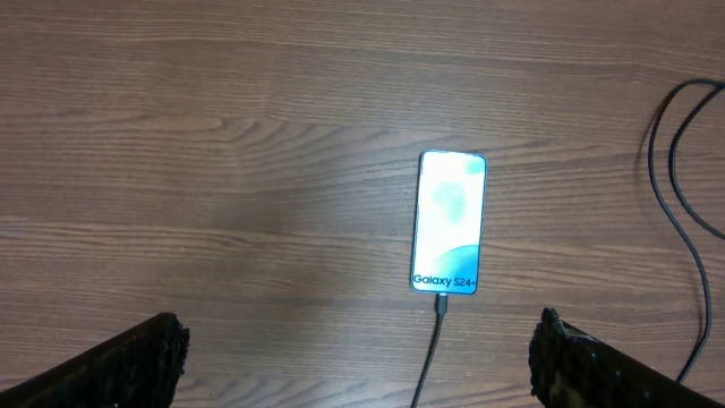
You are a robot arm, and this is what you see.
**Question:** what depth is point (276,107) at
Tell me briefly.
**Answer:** Looks like 41.0 centimeters.

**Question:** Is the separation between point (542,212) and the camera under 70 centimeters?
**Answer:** yes

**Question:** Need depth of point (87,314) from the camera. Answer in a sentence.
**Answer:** Its depth is about 39.0 centimeters.

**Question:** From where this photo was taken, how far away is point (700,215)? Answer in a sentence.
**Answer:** It's roughly 44.4 centimeters from the lens.

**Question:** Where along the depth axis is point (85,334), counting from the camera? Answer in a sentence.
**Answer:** It's 38.9 centimeters away.

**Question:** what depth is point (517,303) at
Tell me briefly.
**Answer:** 42.4 centimeters from the camera.

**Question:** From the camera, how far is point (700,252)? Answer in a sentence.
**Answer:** The depth is 44.3 centimeters.

